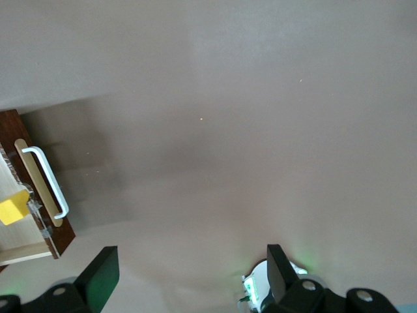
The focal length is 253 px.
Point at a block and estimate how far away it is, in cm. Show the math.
Pixel: (13, 210)
Opposite edges: (9, 197), (20, 218)
Apparent size = √((20 − 9)² + (218 − 197)²) = 24 px
Actual size ≈ 5.1 cm
Distance = focal length × actual size / apparent size = 253 × 5.1 / 24 = 53.8 cm
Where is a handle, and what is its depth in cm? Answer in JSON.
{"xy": [53, 182], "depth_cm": 53.2}
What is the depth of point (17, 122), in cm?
51.7
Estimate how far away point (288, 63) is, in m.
0.569
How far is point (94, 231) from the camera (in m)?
0.747
